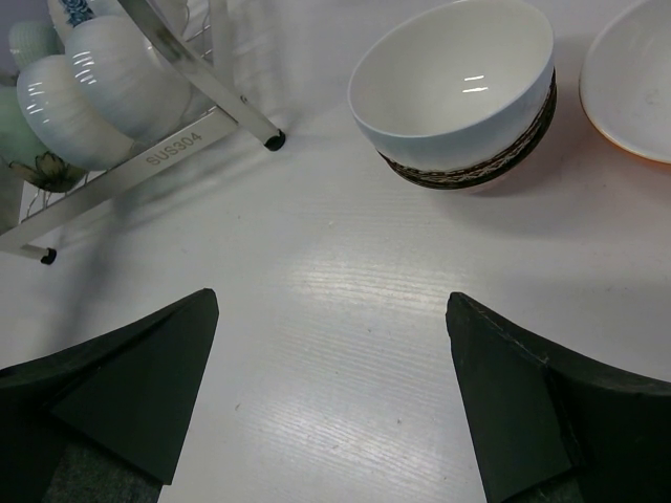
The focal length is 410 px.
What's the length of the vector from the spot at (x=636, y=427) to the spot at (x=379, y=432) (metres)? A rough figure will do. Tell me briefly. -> A straight line from the spot at (x=636, y=427) to the spot at (x=379, y=432) would be 0.27m long.
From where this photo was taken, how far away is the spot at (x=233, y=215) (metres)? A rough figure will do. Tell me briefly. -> The distance from the camera to the spot at (x=233, y=215) is 0.42m.
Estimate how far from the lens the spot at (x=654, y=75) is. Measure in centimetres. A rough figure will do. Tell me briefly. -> Looking through the camera, the spot at (x=654, y=75) is about 27cm away.
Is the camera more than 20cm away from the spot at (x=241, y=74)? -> Yes.
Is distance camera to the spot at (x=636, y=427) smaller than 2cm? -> No.
